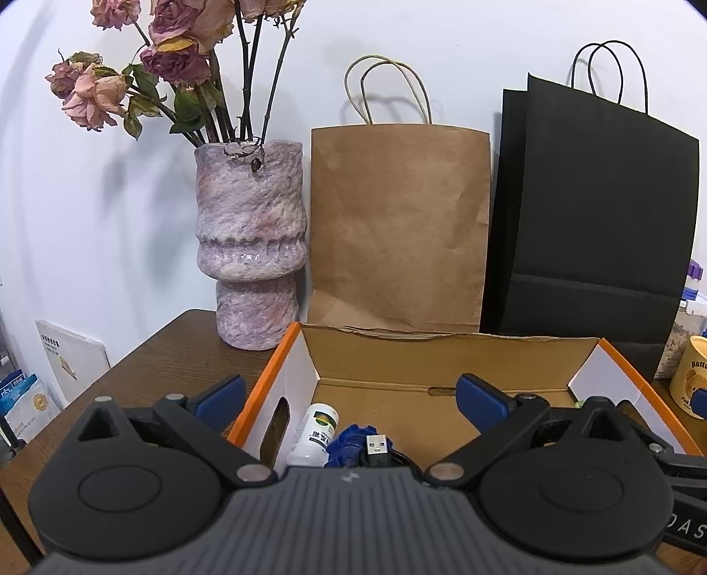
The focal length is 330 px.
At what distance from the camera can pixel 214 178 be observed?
29.8cm

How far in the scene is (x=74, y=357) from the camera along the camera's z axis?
672mm

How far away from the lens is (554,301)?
0.955 ft

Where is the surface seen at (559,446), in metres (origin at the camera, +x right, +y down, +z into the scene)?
(0.049, 0.036, 0.061)

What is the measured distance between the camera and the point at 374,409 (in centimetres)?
29.7

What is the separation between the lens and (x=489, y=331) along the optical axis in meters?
0.343

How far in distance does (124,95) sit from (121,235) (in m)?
0.352

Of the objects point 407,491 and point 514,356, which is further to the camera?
point 514,356

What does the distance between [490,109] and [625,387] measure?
34.4 cm

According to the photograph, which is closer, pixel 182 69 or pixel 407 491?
pixel 407 491

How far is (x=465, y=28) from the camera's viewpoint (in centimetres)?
29.5

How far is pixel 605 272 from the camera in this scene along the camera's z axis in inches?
10.62

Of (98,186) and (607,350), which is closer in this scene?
(607,350)

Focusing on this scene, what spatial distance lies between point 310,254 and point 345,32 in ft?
0.980

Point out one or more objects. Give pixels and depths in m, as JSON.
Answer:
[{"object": "brown paper bag", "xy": [397, 226], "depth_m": 0.344}, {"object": "open cardboard box", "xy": [442, 354], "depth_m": 0.307}, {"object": "pink vase", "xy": [252, 248], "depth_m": 0.327}, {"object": "USB plug", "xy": [369, 447], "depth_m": 0.182}, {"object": "black paper bag", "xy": [592, 221], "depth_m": 0.258}, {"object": "white bottle", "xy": [315, 436], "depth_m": 0.226}]

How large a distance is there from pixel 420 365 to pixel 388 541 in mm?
281

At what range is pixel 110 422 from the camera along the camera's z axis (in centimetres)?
7.0

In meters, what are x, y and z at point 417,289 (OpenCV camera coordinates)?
(0.071, -0.006, 0.354)
